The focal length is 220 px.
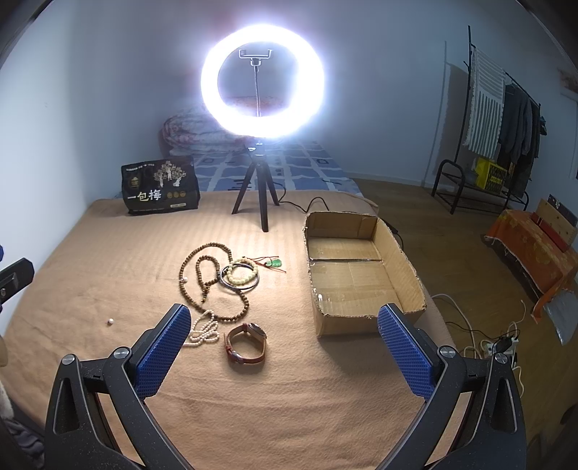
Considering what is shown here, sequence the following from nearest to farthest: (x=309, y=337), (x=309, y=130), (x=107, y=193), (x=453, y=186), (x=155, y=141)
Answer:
(x=309, y=337)
(x=107, y=193)
(x=155, y=141)
(x=309, y=130)
(x=453, y=186)

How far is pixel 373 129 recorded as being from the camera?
1.58 meters

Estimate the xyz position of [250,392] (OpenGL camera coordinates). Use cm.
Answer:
(-4.2, -18.9, -22.8)

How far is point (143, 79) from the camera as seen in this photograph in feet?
2.43

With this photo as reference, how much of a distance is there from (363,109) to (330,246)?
61.80 inches

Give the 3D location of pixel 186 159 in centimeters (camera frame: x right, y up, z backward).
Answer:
(-26.6, 22.0, -53.3)

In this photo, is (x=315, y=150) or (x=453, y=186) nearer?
(x=315, y=150)

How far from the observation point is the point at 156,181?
1.761 ft

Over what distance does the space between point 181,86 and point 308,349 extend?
1748 mm

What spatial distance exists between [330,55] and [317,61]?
1.40m

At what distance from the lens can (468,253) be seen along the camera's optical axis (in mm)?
1002

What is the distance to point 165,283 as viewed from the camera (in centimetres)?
36.7

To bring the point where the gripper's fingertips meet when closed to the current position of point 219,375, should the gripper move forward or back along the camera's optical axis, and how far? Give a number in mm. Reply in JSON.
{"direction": "forward", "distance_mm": 113}

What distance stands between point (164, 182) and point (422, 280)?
104.1 centimetres

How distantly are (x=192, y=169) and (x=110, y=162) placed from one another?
1.659ft

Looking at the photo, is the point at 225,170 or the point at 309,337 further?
the point at 225,170

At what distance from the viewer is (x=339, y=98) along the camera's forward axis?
144.0 cm

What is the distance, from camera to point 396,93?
4.483ft

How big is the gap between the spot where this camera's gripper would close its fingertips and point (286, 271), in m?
0.28

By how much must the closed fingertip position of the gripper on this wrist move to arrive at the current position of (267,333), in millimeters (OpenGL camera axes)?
(-25, -99, -174)

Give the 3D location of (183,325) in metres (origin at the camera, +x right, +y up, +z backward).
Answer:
(-0.049, -0.041, -0.094)

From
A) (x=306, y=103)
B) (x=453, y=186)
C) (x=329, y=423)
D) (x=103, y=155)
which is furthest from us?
(x=453, y=186)

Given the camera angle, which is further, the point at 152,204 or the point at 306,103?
the point at 152,204

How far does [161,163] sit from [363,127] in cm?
161.1

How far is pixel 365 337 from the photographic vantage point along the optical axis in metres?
0.30

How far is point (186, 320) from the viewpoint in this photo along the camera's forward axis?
0.10 metres

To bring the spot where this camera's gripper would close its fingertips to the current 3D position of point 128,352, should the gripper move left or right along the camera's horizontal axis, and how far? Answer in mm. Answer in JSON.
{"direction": "left", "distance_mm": 61}
